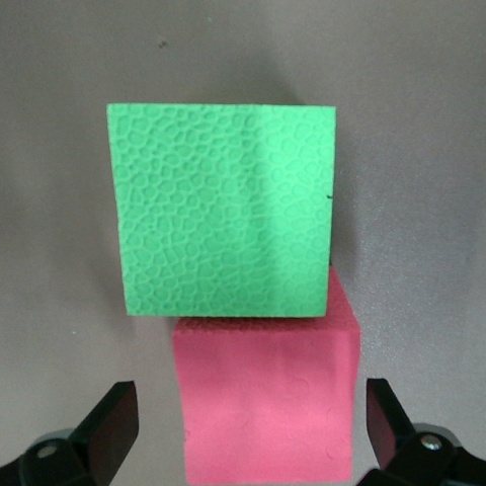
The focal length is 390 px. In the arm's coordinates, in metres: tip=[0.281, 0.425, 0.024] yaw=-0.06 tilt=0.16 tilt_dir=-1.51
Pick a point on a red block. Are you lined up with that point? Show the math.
Red block: pixel (265, 400)
Where the gripper would land: (251, 387)
Offset right in the picture ≈ 0.006 m
Offset up in the picture ≈ 0.017 m (measured in the arm's xy plane; from this camera angle, the point appears below the landing spot)
Picture right, in the arm's axes = (cos(yaw), sin(yaw)) = (cos(-0.06), sin(-0.06)) = (0.998, -0.060)
Picture up, in the arm's axes = (-sin(yaw), cos(yaw)) = (0.060, 0.998)
Move = offset right × picture right + offset up × picture up = 0.006 × (0.998, -0.060) + 0.017 × (0.060, 0.998) = (0.007, 0.017) m
Target = tip + move = (0.281, 0.425) + (0.007, 0.017) = (0.288, 0.442) m
Distance to move = √(0.007² + 0.017²) = 0.018 m
Lined up (within 0.02 m)? 0.018 < 0.02, so yes
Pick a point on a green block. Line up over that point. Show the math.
Green block: pixel (223, 207)
Where the gripper would land: (251, 387)
Offset right in the picture ≈ -0.005 m
Offset up in the picture ≈ 0.083 m
Picture right, in the arm's axes = (cos(yaw), sin(yaw)) = (cos(-0.06), sin(-0.06)) = (0.998, -0.060)
Picture up, in the arm's axes = (-sin(yaw), cos(yaw)) = (0.060, 0.998)
Move = offset right × picture right + offset up × picture up = -0.005 × (0.998, -0.060) + 0.083 × (0.060, 0.998) = (0.000, 0.083) m
Target = tip + move = (0.281, 0.425) + (0.000, 0.083) = (0.281, 0.508) m
Distance to move = √(0.000² + 0.083²) = 0.083 m
Lined up before moving (within 0.02 m)? 0.083 ≥ 0.02, so no
